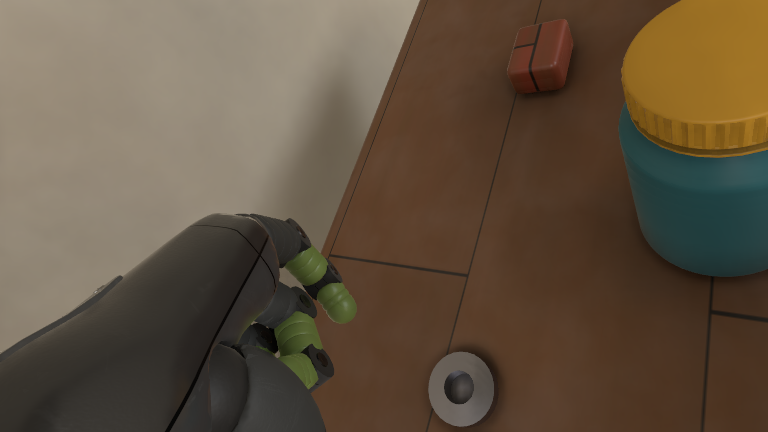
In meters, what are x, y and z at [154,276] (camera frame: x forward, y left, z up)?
(0.098, 0.051, -0.014)

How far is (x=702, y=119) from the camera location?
5.71 inches

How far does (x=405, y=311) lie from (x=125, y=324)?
0.857 ft

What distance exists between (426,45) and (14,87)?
38.9cm

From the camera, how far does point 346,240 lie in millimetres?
396

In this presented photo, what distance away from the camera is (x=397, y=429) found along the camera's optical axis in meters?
0.29

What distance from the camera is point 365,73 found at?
2.490 ft

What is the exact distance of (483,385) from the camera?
0.865 ft

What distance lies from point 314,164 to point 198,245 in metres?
0.57

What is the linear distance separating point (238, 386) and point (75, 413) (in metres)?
0.03

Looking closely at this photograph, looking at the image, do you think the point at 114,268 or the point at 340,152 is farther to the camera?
the point at 340,152

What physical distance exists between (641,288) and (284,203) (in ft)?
1.59

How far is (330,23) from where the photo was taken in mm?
687

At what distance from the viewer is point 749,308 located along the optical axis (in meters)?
0.22

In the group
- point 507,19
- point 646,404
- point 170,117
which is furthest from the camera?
point 170,117

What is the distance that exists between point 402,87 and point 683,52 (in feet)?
1.04

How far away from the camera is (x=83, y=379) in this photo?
0.220 feet

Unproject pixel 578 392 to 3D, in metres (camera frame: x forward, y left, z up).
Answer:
(0.243, -0.109, -0.099)

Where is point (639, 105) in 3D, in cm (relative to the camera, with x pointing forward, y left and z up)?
(16.1, -9.4, 4.1)

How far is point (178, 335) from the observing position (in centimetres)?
8.4

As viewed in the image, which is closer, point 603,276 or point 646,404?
point 646,404

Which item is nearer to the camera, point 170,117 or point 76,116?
point 76,116

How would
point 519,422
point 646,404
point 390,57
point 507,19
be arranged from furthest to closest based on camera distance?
point 390,57
point 507,19
point 519,422
point 646,404
